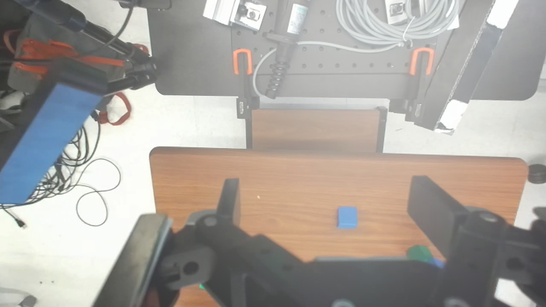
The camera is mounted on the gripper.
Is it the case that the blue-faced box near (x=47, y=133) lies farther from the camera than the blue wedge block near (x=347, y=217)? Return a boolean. false
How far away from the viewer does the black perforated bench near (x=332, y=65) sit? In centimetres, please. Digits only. 48.5
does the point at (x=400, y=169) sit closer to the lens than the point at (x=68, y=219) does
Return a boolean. true
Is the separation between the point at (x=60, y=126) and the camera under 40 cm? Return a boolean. true
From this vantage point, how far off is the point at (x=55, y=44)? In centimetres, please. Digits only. 109.1
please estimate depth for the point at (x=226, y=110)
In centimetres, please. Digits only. 136.3
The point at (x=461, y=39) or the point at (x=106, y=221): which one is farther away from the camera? point at (x=106, y=221)
